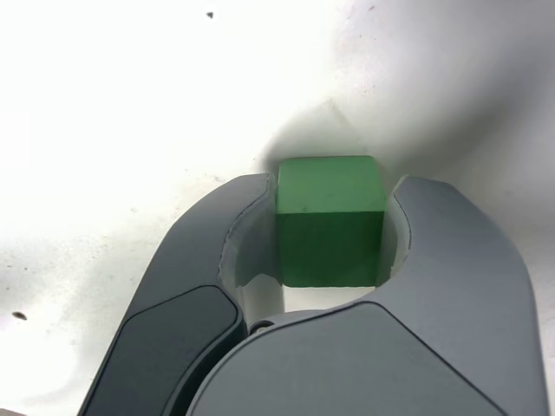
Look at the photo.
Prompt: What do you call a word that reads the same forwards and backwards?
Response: A palindrome

Prompt: I want to know how far the point at (201, 324) is from the camera.
Response: 6.7 cm

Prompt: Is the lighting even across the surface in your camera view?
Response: No, the left side is very bright and washed out, while the right side has soft grey shadows.

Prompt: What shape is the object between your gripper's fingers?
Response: A cube-like block

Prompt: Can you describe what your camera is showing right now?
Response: A green block sits between the grey fingers of my gripper, above a white surface with a few dark specks.

Prompt: Depth estimate for the green cube at (330, 209), please.
Response: 11.2 cm

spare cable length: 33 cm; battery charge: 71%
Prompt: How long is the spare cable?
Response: 33 cm

Prompt: How far into the scene is the point at (447, 118), counting from the camera?
Response: 13.5 cm

